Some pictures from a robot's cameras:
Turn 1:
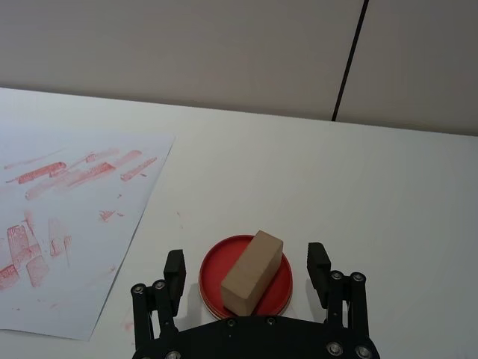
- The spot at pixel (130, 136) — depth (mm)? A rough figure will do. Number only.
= 338
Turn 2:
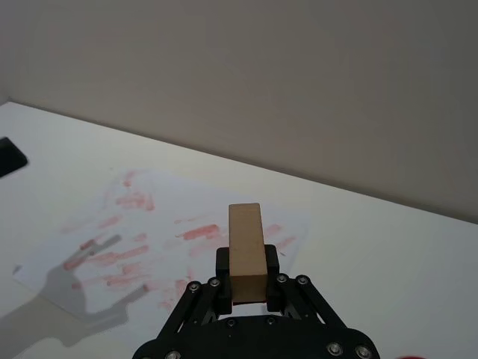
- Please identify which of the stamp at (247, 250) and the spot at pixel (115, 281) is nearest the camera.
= stamp at (247, 250)
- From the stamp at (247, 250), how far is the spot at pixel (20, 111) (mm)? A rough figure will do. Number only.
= 697
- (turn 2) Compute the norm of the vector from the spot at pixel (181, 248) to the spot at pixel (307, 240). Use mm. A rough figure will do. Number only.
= 163
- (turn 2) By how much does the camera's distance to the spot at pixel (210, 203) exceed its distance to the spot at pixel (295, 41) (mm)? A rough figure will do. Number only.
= 83
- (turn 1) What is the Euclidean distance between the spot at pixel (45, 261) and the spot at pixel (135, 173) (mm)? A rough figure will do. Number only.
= 111
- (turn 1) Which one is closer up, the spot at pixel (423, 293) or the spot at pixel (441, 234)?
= spot at pixel (423, 293)
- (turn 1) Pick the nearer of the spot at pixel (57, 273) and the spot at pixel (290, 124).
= spot at pixel (57, 273)
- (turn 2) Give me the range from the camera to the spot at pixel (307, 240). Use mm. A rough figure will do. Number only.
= 379
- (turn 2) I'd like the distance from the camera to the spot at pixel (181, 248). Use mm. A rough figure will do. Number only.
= 376
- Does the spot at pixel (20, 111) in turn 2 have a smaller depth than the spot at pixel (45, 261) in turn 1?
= No.
